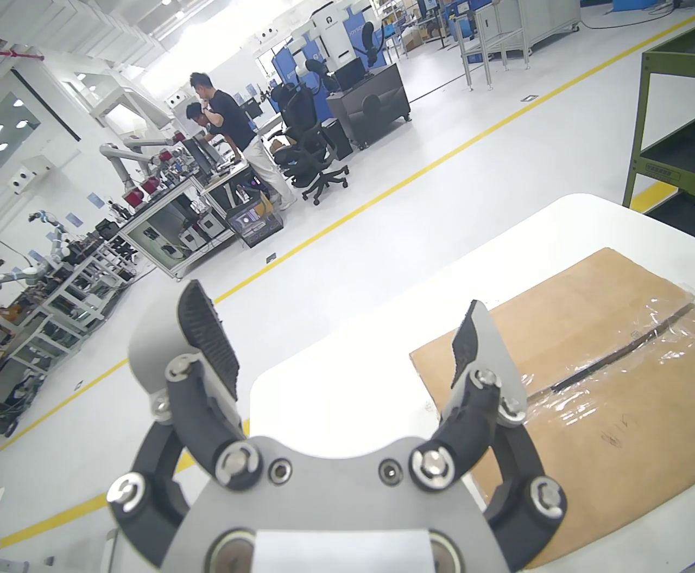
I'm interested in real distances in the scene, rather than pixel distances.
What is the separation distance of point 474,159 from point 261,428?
231.3cm

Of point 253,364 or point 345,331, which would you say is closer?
point 345,331

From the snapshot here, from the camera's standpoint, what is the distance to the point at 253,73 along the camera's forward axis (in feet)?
14.566

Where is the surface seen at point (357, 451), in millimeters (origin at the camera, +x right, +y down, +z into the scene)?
(34, 288, 455)

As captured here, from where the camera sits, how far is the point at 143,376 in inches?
3.35

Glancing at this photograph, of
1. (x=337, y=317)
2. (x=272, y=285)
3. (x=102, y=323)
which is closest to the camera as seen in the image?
(x=337, y=317)

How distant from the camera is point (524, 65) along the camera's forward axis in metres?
2.712

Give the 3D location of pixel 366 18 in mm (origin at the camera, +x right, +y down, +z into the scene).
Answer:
(354, -3333, 2962)

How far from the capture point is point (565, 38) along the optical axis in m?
2.774

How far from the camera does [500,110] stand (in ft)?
7.590

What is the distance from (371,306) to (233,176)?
2219 millimetres

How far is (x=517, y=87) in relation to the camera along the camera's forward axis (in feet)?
8.068

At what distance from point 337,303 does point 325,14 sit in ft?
11.204

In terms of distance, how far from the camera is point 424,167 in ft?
7.430

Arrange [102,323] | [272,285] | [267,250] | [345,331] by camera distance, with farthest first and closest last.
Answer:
1. [102,323]
2. [267,250]
3. [272,285]
4. [345,331]

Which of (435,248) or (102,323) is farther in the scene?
(102,323)

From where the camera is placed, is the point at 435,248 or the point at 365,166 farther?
the point at 365,166

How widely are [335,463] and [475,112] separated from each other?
336.4cm

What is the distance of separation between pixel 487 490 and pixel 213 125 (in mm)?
3573

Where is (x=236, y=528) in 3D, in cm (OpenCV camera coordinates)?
(-2.2, 5.3, 5.4)

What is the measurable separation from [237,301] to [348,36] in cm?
334.2

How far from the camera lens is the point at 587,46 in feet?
7.812

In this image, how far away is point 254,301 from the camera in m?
2.085
